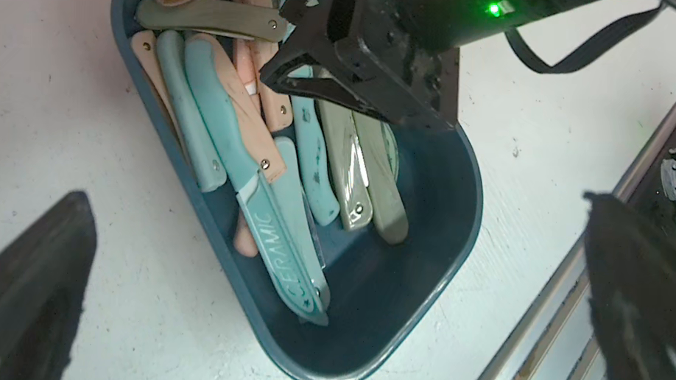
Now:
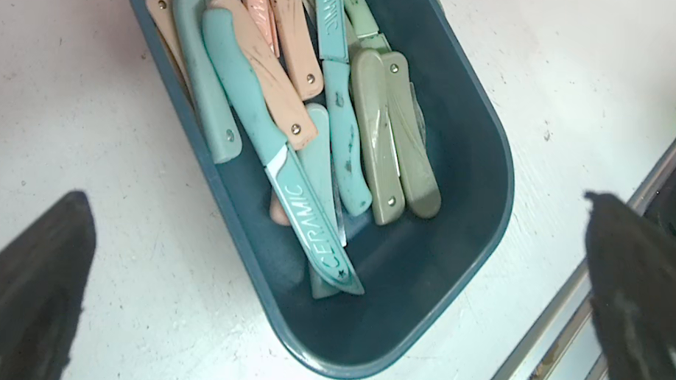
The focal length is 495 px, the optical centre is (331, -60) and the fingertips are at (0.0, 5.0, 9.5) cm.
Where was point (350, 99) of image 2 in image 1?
[320, 128]
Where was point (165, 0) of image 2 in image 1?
[149, 42]
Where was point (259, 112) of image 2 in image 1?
[235, 144]
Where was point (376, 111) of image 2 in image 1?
[345, 140]
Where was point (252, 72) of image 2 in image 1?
[229, 105]
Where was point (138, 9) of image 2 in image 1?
[123, 47]
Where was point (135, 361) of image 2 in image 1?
out of view
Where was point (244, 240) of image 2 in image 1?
[229, 258]
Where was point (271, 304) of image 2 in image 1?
[248, 315]
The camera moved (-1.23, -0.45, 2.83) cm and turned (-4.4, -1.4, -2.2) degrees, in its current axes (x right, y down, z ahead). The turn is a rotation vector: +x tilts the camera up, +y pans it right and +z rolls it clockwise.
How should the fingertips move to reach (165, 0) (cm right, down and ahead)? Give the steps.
Same point in image 1: (149, 42)
Lens distortion: small, but non-square pixels can throw off triangulation
Depth by eye ≈ 29.1 cm
Right of the camera ≈ -9.8 cm
Down from the camera ≈ 3.3 cm
Offset = (right, down, depth) - fingertips = (-9.8, 3.3, 29.1) - (0.0, 5.0, 9.5) = (-9.8, -1.7, 19.6) cm
If I closed now, would that point be between the fingertips? no
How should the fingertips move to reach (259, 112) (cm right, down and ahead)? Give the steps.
Same point in image 1: (235, 144)
Lens distortion: small, but non-square pixels can throw off triangulation
Depth by eye ≈ 28.1 cm
Right of the camera ≈ -4.1 cm
Down from the camera ≈ 9.2 cm
Offset = (right, down, depth) - fingertips = (-4.1, 9.2, 28.1) - (0.0, 5.0, 9.5) = (-4.1, 4.2, 18.6) cm
If I closed now, would that point be between the fingertips? no
